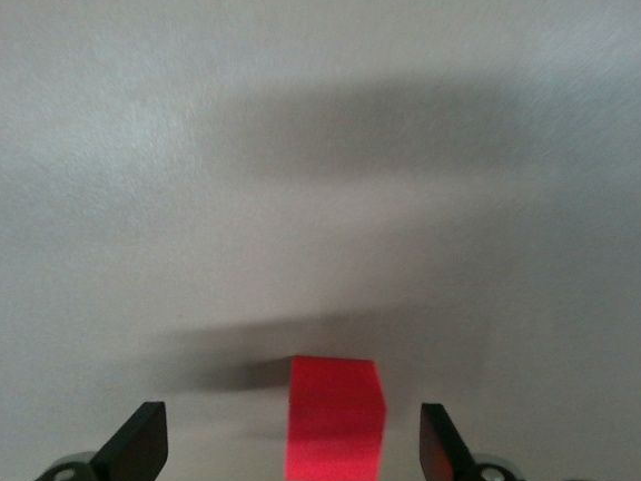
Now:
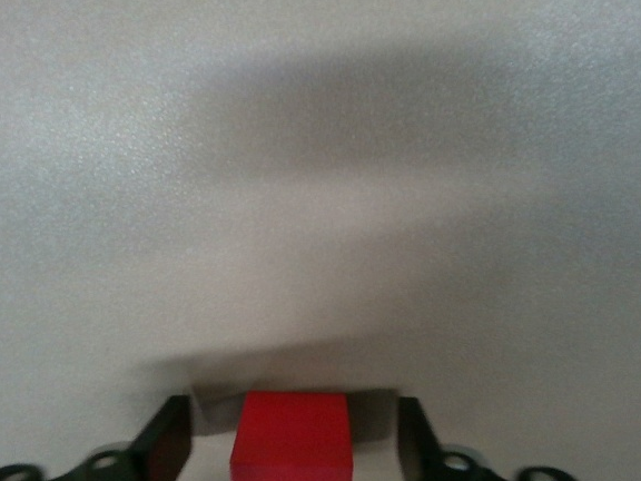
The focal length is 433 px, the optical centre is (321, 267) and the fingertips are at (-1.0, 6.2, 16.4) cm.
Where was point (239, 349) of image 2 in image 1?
[273, 319]
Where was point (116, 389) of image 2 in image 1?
[147, 355]
